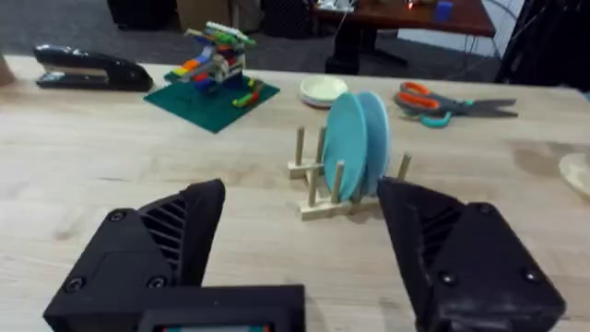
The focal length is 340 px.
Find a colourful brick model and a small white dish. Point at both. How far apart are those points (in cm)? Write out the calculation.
Colourful brick model: pixel (215, 88), depth ≈ 55.8 cm
Small white dish: pixel (322, 90), depth ≈ 56.3 cm
Offset in the image plane ≈ 17.7 cm
Depth offset = 56.3 - 55.8 = 0.5 cm
Distance = √(offset in the image plane² + depth offset²) = √(17.7² + 0.5²) = 17.7 cm
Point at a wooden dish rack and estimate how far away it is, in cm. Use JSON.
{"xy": [324, 210], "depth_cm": 36.8}
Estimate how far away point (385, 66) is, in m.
2.558
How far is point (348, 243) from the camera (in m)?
0.351
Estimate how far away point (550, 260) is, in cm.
34.4
